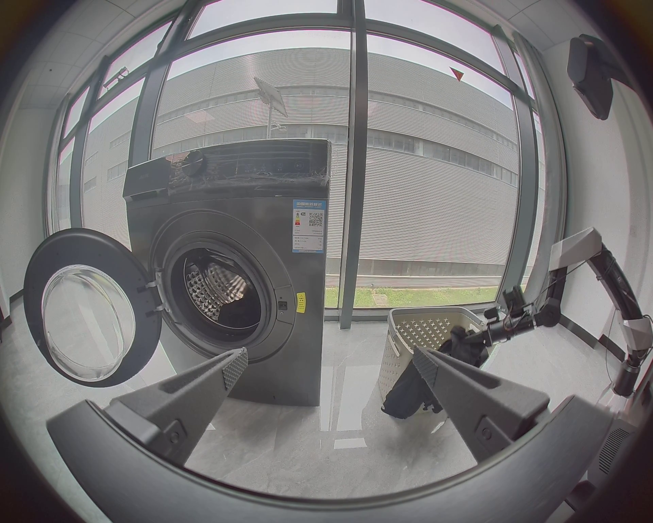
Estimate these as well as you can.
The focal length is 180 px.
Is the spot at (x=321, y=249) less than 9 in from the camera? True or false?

false

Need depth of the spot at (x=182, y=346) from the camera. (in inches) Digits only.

17.9

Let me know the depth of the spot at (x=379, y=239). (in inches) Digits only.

40.7

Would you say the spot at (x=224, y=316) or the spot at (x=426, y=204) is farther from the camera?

spot at (x=426, y=204)

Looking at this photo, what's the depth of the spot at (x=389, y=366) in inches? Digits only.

21.8

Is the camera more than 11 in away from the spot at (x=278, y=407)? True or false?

true

